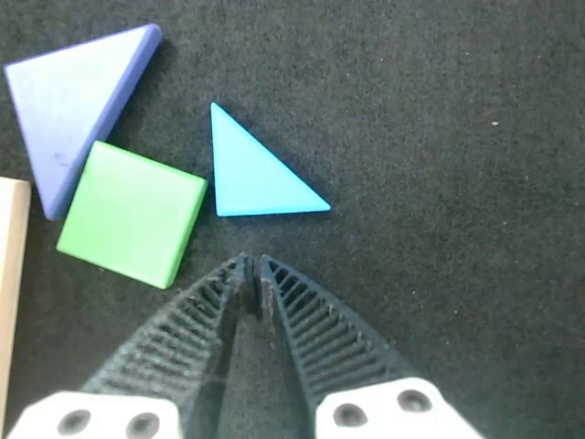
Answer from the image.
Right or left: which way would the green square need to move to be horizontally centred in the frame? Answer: Right
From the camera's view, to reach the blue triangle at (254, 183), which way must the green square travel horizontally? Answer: Right
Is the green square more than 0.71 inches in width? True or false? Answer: True
